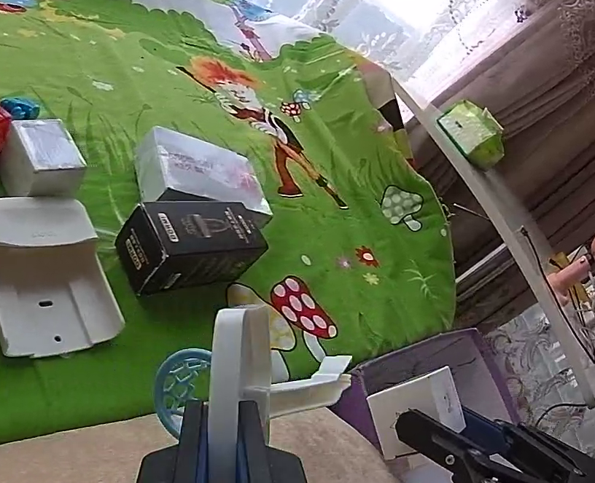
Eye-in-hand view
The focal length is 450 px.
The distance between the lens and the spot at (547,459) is 20 cm.
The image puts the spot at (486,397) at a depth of 53 cm.
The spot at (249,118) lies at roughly 50 cm from the camera.
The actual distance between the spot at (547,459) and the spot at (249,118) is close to 44 cm.
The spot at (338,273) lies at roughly 40 cm from the camera.
